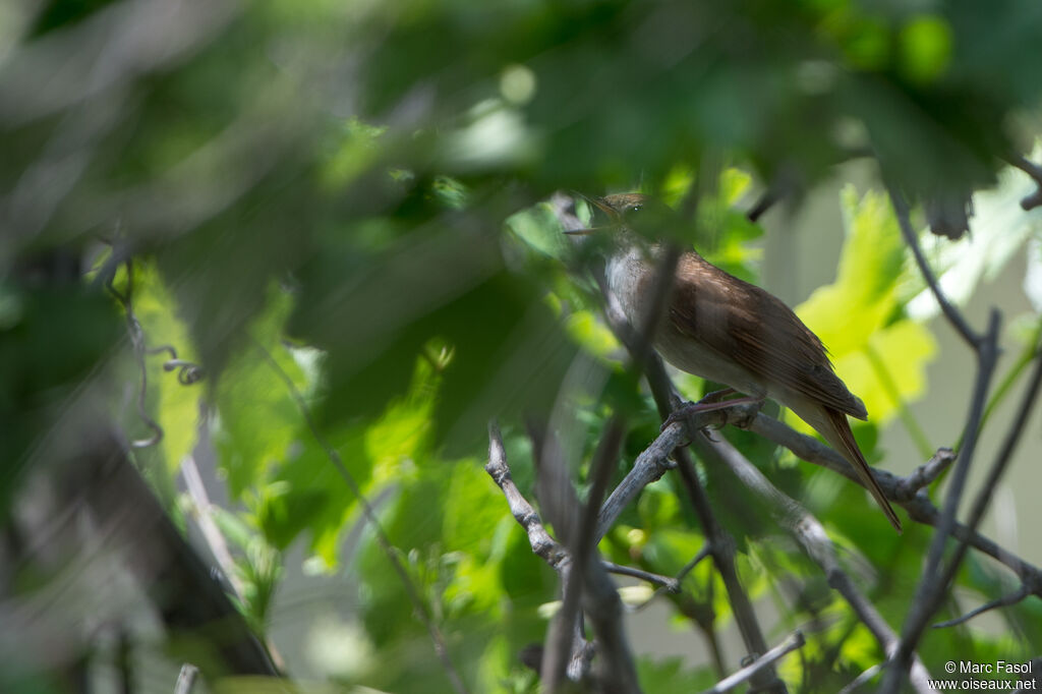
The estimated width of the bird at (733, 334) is 4.7 centimetres.
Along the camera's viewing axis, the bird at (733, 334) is 49.7 centimetres out.
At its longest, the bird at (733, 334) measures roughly 15.7 centimetres.
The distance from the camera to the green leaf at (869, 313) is 50.1 centimetres.
